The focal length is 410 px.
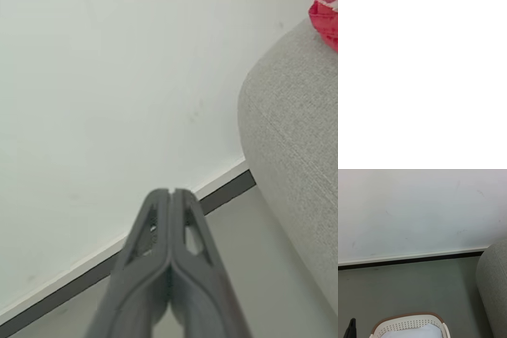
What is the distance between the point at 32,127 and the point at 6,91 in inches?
2.93

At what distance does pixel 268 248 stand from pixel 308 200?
1.413 feet

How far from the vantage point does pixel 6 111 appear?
0.691 metres

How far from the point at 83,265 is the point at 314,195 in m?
0.675

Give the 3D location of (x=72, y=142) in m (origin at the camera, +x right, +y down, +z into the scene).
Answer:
(-0.173, -0.047, 0.736)

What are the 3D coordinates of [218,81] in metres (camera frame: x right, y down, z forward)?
(0.088, -0.155, 0.719)

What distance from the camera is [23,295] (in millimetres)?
901

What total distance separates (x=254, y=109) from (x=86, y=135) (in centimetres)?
39.4

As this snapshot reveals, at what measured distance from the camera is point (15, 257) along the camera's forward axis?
33.28 inches

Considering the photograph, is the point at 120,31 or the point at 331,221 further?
the point at 120,31

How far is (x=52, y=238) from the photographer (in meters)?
0.835

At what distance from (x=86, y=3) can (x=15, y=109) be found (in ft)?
0.703

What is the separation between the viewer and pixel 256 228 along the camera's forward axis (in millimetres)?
762

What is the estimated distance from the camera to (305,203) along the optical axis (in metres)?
0.308

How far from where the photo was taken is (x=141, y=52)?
2.213 feet

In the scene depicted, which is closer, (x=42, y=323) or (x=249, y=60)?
(x=249, y=60)

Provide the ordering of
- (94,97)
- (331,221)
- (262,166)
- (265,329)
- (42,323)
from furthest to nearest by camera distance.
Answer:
(42,323) → (94,97) → (265,329) → (262,166) → (331,221)

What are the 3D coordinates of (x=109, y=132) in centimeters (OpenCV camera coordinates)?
(-10.7, -6.5, 73.8)

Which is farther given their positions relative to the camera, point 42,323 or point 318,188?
point 42,323

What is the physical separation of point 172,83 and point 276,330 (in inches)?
17.05

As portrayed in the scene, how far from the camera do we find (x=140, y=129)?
29.26 inches

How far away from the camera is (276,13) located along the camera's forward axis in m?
0.674

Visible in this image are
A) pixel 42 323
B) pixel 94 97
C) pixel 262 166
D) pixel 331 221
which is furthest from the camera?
pixel 42 323
